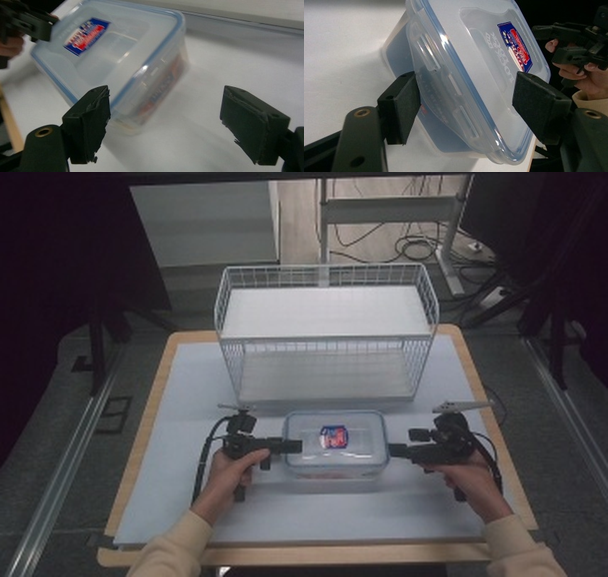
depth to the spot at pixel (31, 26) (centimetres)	19.8
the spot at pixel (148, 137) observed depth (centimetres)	17.3
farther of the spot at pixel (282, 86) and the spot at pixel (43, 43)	spot at pixel (43, 43)
